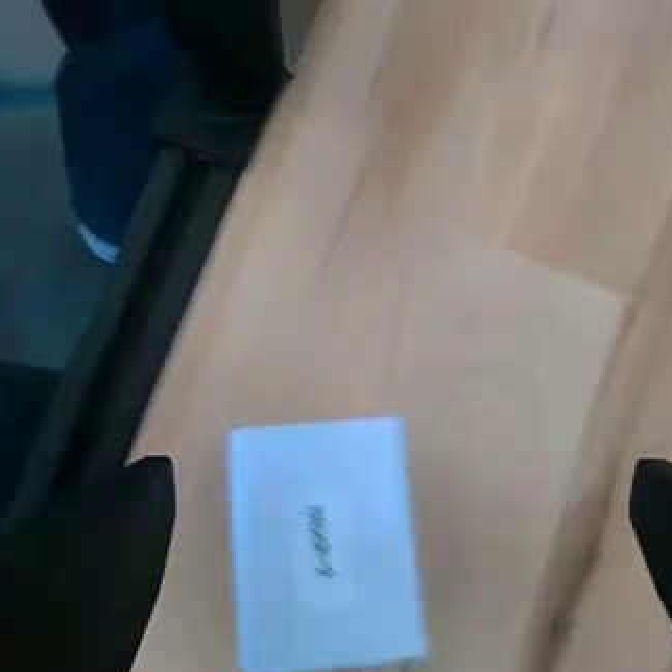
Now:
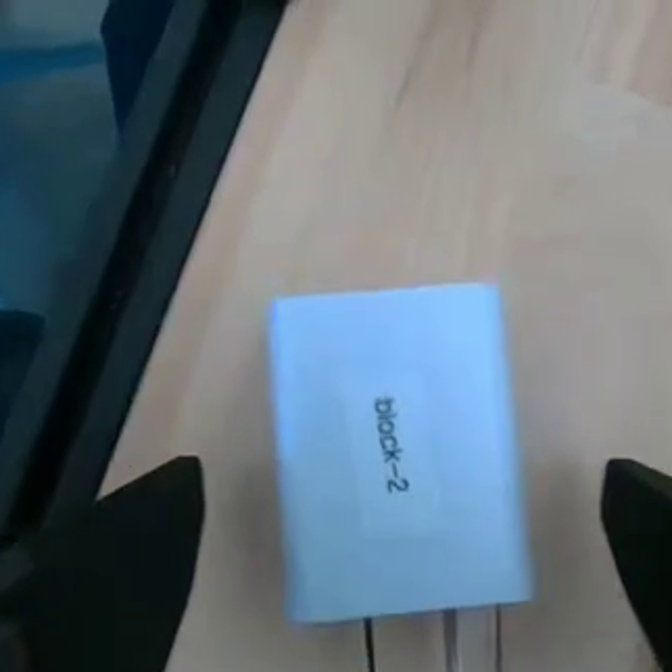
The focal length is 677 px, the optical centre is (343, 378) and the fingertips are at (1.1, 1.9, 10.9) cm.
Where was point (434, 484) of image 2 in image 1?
[353, 572]
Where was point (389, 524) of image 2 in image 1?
[316, 600]
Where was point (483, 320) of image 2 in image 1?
[392, 447]
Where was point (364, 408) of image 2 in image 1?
[299, 513]
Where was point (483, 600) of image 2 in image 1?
[386, 658]
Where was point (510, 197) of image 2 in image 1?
[417, 331]
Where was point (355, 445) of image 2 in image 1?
[292, 540]
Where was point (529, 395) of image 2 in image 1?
[427, 494]
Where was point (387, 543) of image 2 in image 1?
[314, 615]
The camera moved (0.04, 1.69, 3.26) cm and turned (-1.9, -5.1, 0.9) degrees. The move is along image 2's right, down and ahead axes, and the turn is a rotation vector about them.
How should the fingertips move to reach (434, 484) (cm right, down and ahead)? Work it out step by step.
In image 1: (353, 572)
Lens distortion: small
Corrected for the turn = (353, 572) rotated by (1.9, 5.1, -0.9) degrees = (416, 548)
Disparity in y = 548 - 484 = 64 px
Pixels from centre = 548 - 378 = 170 px
Depth = (focal length · move down - pixels from centre · move ahead) / disparity = (677 · 1.69 - 170 · 3.26) / 64 = (1144.13 - 554.2) / 64 = 589.93 / 64 = 9.2 cm
Right of the camera = (x - centre x) · depth / focal length = (434 - 343) · 9.2 / 677 = 1.2 cm
Down from the camera = (y - centre y) · depth / focal length = (484 - 378) · 9.2 / 677 = 1.4 cm
From the fingertips = (right, down, depth) - fingertips = (1.2, 1.4, 9.2) - (1.1, 1.9, 10.9) = (0.1, -0.5, -1.7) cm
Between the fingers? maybe
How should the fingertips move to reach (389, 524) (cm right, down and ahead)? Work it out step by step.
In image 1: (316, 600)
Lens distortion: small
Corrected for the turn = (316, 600) rotated by (1.9, 5.1, -0.9) degrees = (380, 575)
Disparity in y = 575 - 524 = 51 px
Pixels from centre = 575 - 378 = 197 px
Depth = (focal length · move down - pixels from centre · move ahead) / disparity = (677 · 1.69 - 197 · 3.26) / 51 = (1144.13 - 642.22) / 51 = 501.91 / 51 = 9.8 cm
Right of the camera = (x - centre x) · depth / focal length = (389 - 343) · 9.8 / 677 = 0.7 cm
Down from the camera = (y - centre y) · depth / focal length = (524 - 378) · 9.8 / 677 = 2.1 cm
From the fingertips = (right, down, depth) - fingertips = (0.7, 2.1, 9.8) - (1.1, 1.9, 10.9) = (-0.4, 0.2, -1.1) cm
Between the fingers? yes
